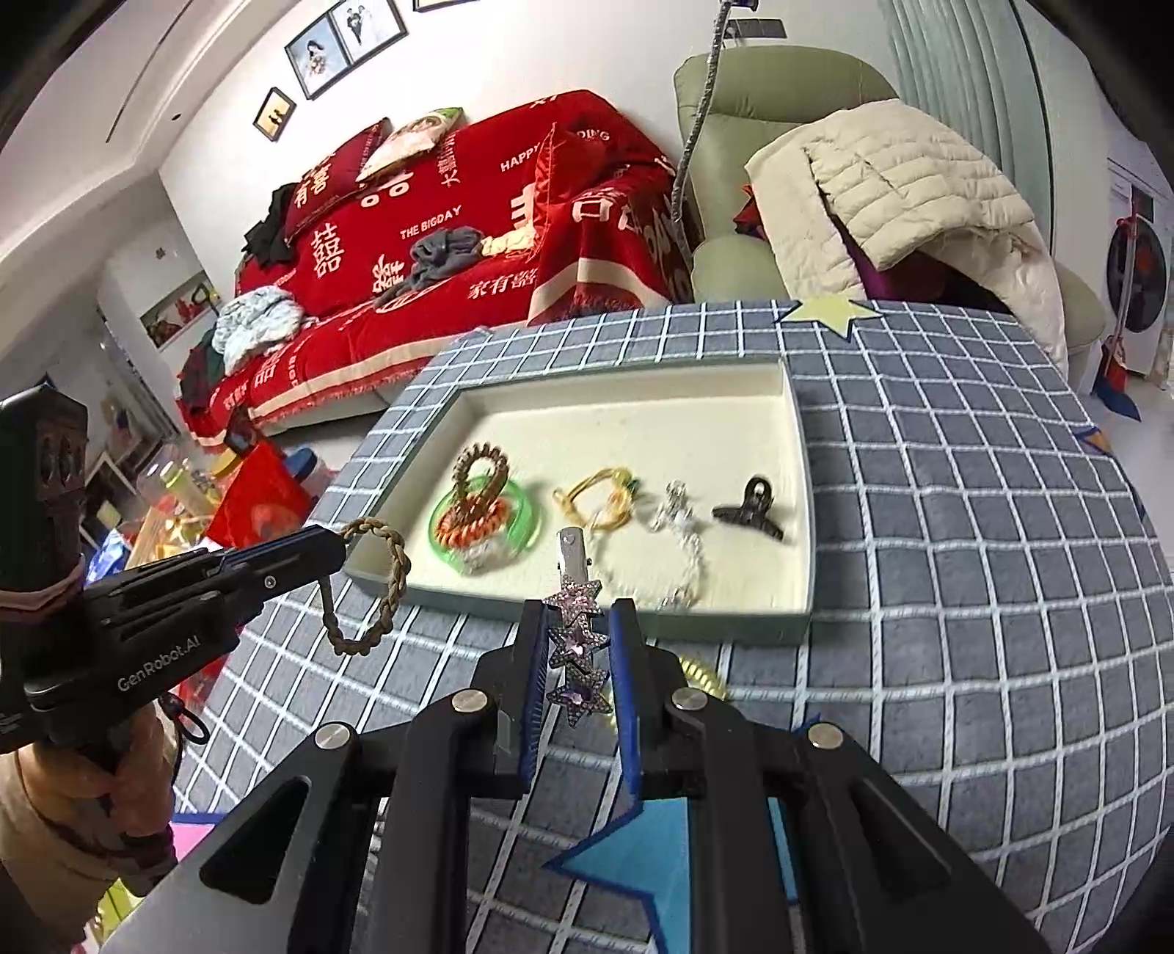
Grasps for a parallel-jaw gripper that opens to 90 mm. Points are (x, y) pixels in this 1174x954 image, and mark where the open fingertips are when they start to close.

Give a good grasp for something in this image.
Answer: [[745, 545], [773, 488]]

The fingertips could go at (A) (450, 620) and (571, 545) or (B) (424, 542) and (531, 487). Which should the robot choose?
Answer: B

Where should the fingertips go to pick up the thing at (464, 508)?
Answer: [[429, 561], [535, 488]]

